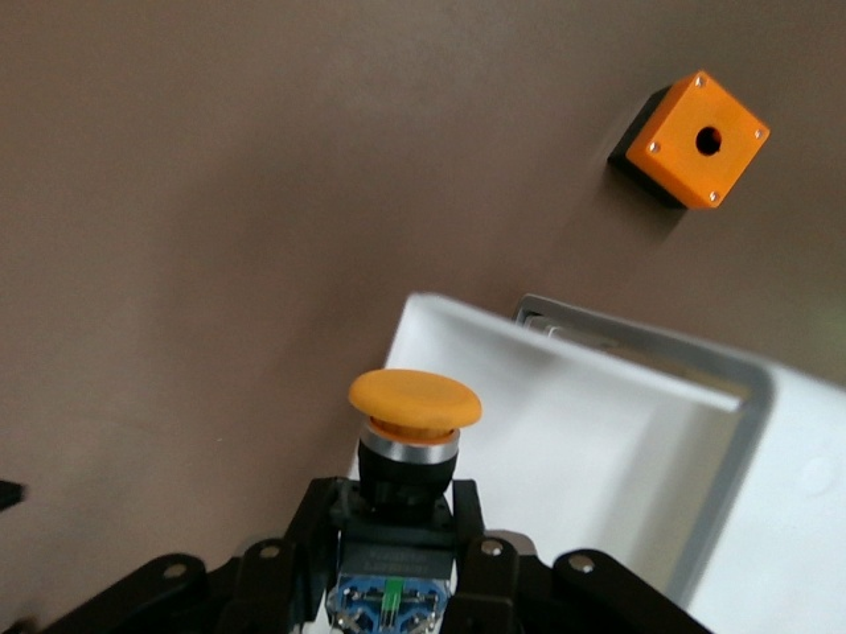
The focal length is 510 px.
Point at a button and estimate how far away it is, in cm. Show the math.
Location: (413, 399)
Edges: (350, 397), (481, 409)
Size in pixels = sqrt((481 - 350)^2 + (409 - 397)^2) = 132 px
Real size ≈ 4.0 cm
Depth = focal length * real size / size in pixels = 510 * 4.0 / 132 = 15.5 cm
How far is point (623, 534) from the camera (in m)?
0.240
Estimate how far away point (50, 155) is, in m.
0.391
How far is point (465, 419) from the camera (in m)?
0.150
